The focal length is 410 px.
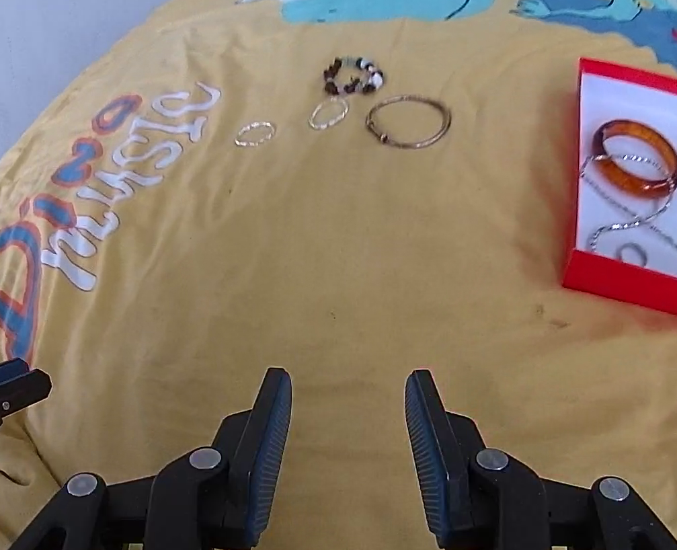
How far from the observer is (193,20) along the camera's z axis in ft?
2.095

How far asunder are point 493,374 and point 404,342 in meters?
0.051

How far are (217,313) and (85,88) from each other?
2.260 ft

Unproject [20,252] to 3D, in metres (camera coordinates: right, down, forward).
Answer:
(-0.360, -0.025, 0.367)

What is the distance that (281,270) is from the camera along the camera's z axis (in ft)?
0.883

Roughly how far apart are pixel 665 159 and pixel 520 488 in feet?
0.982

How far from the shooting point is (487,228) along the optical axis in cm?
24.9

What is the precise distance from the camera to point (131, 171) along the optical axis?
1.256 feet

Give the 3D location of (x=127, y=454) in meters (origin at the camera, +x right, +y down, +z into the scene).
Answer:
(-0.132, 0.112, 0.217)

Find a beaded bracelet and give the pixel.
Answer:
(355, 76)

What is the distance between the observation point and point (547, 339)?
0.653 ft

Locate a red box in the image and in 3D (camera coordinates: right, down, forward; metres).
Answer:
[675,292], at (0.180, 0.010, 0.167)

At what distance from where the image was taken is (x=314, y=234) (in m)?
0.281

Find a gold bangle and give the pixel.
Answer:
[407, 120]

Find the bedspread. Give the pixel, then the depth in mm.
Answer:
(272,288), 263 mm

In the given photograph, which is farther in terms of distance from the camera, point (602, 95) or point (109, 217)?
point (109, 217)

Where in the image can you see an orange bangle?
(639,165)

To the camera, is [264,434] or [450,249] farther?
[450,249]

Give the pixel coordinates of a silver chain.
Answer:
[634,221]

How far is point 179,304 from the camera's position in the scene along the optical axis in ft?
0.892

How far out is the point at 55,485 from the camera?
0.217 metres

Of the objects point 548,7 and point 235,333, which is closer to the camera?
point 235,333

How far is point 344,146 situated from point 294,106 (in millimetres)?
90
